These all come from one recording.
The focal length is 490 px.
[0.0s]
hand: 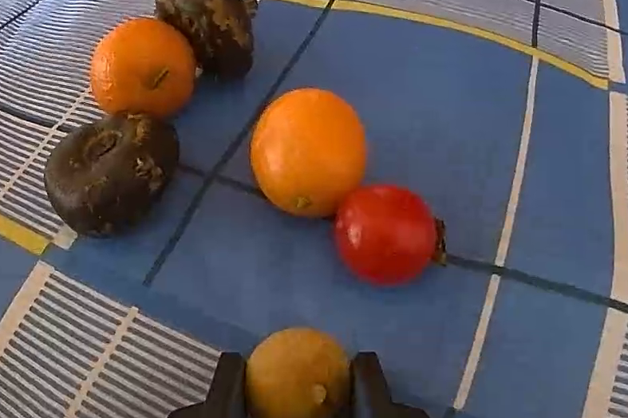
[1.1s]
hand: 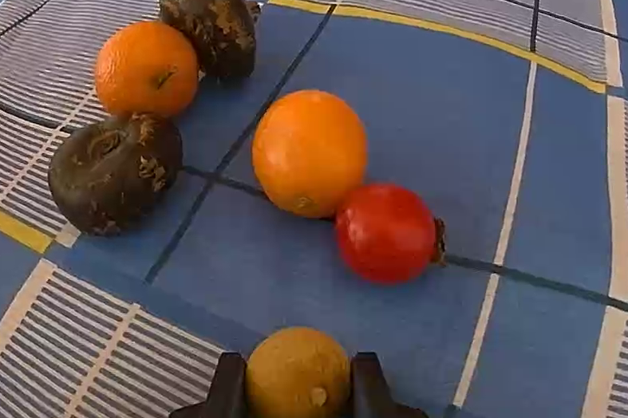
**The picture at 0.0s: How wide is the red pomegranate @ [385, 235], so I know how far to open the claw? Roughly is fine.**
around 0.03 m

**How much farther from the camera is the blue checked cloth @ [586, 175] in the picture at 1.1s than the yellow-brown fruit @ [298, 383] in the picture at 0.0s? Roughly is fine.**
0.05 m

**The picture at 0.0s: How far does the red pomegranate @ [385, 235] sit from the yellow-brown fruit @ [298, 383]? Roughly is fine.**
around 0.04 m

